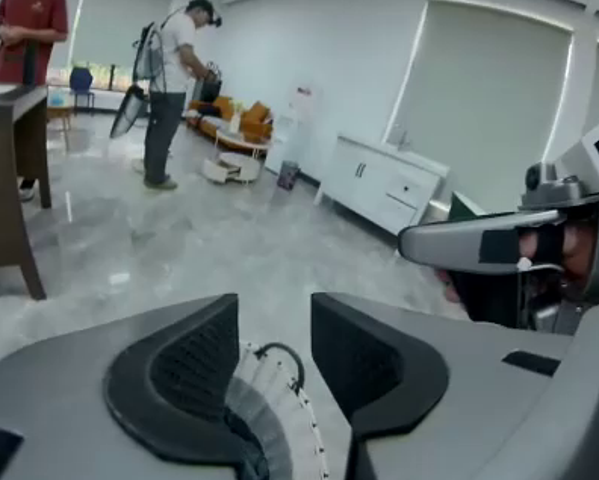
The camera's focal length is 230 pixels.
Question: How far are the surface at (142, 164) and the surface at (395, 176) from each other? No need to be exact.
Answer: 2.3 metres

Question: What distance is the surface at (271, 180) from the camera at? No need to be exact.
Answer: 2.6 metres

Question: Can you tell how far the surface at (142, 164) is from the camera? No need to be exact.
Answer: 1.8 metres

